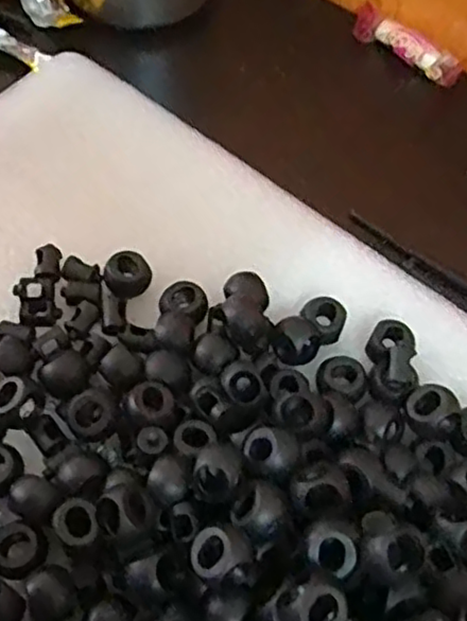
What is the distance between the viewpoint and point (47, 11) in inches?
14.03

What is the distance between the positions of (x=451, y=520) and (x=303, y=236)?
12.7 cm

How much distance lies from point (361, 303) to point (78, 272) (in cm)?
11.0

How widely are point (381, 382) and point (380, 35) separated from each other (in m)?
0.190

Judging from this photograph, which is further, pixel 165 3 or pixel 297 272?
pixel 165 3

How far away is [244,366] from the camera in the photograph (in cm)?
23.5

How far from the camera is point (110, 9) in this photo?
34.3 cm

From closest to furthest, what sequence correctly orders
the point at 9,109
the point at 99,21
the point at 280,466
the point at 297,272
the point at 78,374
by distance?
the point at 280,466 < the point at 78,374 < the point at 297,272 < the point at 9,109 < the point at 99,21

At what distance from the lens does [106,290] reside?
26.2 cm

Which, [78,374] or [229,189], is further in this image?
[229,189]

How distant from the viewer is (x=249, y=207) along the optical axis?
11.39 inches

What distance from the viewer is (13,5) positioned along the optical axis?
0.355 m

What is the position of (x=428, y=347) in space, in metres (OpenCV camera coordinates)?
(0.074, 0.014, 0.267)

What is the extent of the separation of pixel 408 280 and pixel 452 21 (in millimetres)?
149

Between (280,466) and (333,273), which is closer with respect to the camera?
(280,466)

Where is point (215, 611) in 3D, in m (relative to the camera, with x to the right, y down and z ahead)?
(-0.005, 0.086, 0.198)

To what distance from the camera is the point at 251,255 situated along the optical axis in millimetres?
279

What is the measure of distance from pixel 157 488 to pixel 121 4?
24.3cm

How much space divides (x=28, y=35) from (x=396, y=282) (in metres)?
0.219

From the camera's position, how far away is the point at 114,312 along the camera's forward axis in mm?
256

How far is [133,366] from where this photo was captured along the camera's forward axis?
24.2cm

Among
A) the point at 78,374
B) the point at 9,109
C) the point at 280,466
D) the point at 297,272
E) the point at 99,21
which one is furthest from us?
the point at 99,21

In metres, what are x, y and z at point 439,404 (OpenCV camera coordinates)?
(0.069, 0.031, 0.234)
